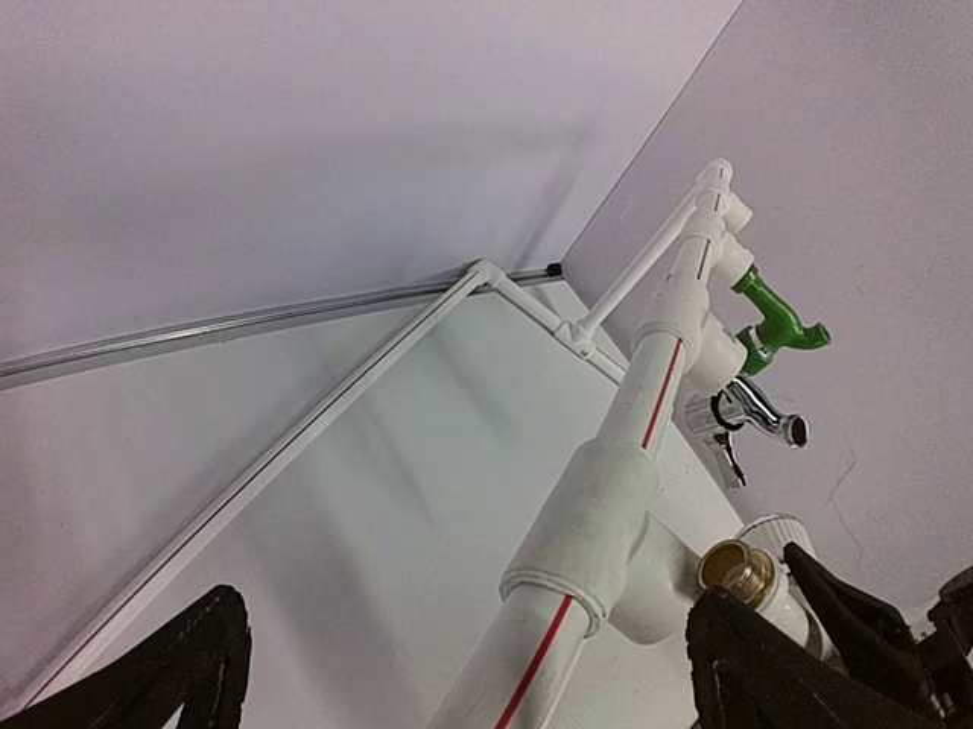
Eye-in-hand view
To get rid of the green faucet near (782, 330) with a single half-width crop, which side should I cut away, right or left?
Right.
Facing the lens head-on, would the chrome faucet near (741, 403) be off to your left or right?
Left.
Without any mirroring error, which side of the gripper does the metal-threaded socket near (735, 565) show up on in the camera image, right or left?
Right.
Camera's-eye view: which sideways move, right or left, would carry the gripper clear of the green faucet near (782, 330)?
Left.
